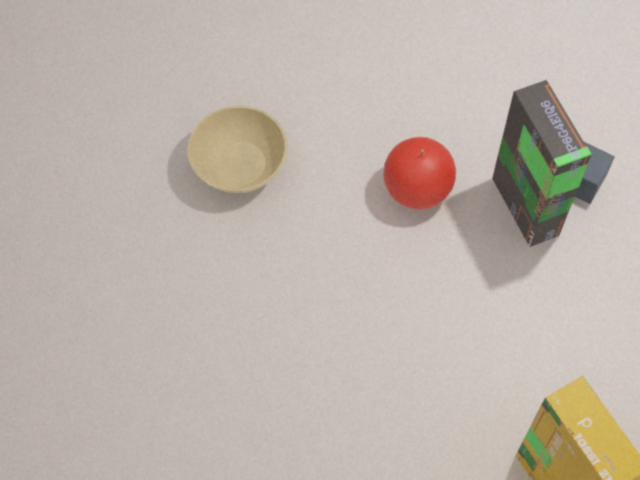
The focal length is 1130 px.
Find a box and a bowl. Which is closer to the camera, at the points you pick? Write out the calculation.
Box: at (539, 162), depth: about 111.2 cm
Bowl: at (237, 149), depth: about 128.3 cm
Compare the depths: 111.2 < 128.3
Closer to the camera: box
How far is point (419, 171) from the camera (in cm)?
119.1
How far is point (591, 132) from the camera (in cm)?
129.2
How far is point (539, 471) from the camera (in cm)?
107.6
